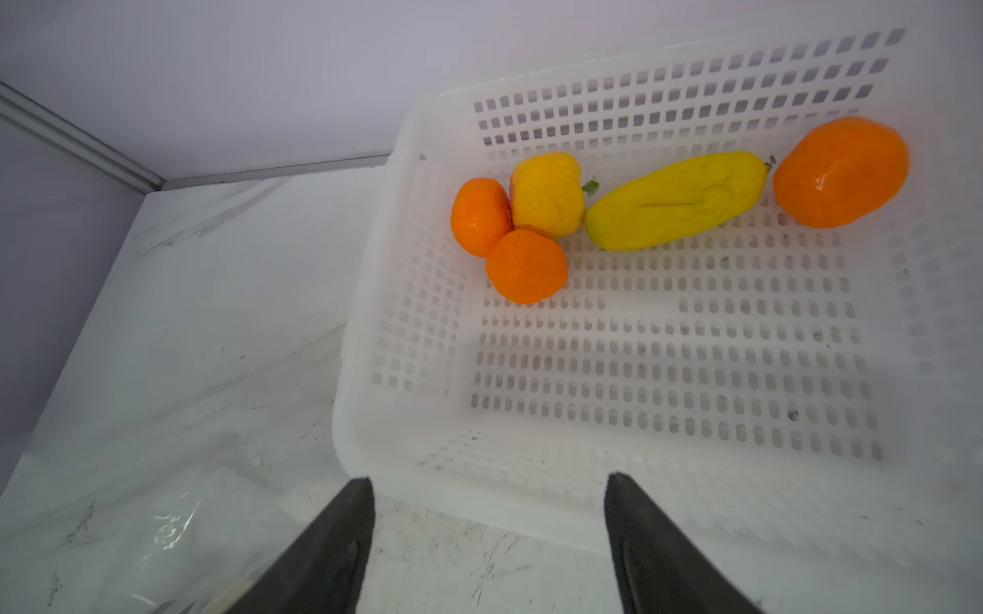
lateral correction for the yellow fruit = right
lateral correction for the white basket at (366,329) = left
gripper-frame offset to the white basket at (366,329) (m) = 0.070 left, 0.025 down, 0.121 forward
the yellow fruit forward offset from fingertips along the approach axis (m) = 0.192
